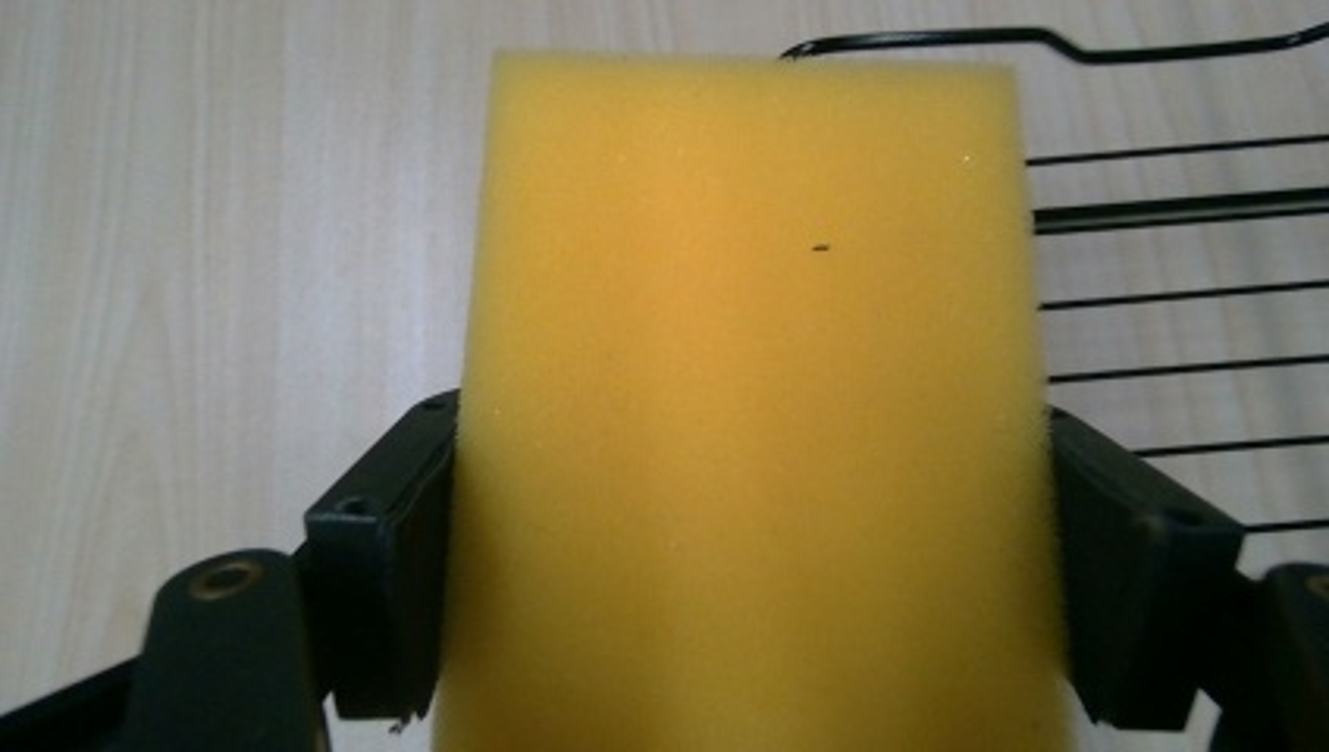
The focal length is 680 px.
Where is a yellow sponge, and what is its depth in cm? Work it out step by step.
Pixel: (753, 574)
Edges: (465, 404), (1039, 404)
Size in pixels = 1039 − 465 = 574 px
Actual size ≈ 6.6 cm
Distance from the camera = focal length × actual size ÷ size in pixels = 680 × 6.6 ÷ 574 = 7.8 cm
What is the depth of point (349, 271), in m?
0.196
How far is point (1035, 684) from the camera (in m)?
0.073
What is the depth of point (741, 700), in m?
0.072
